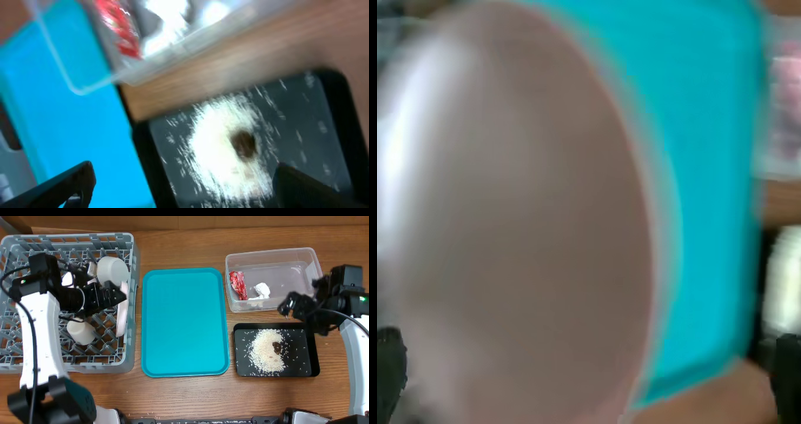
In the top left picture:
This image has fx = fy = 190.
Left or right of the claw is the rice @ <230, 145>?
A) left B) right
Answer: B)
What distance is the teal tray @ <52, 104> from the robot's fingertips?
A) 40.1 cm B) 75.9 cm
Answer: A)
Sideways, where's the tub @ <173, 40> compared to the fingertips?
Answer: Left 1.3 cm.
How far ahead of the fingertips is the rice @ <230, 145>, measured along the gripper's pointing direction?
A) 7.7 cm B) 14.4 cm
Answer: B)
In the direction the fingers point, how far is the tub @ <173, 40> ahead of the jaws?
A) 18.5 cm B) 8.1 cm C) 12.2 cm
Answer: A)
